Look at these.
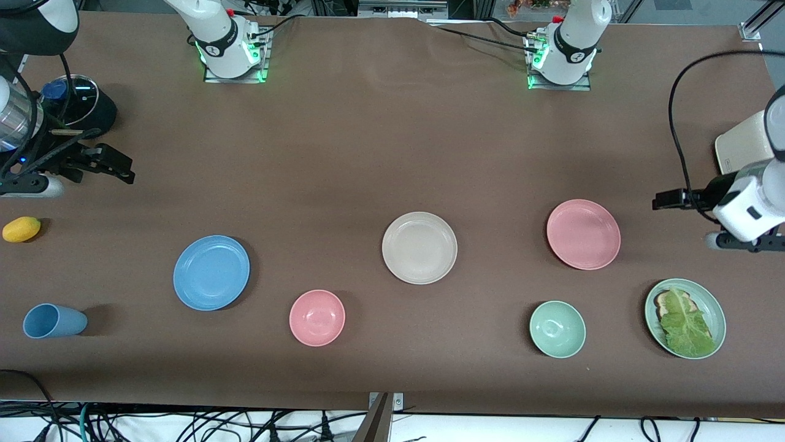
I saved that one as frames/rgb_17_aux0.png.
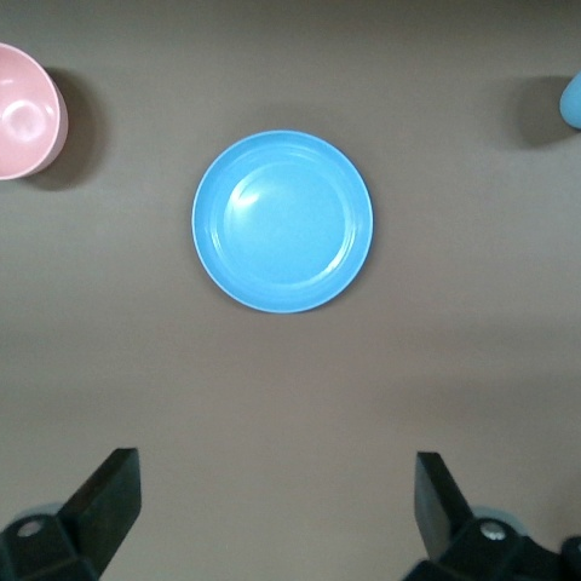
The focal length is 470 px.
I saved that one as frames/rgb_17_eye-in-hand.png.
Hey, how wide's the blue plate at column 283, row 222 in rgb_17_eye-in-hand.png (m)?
0.202 m
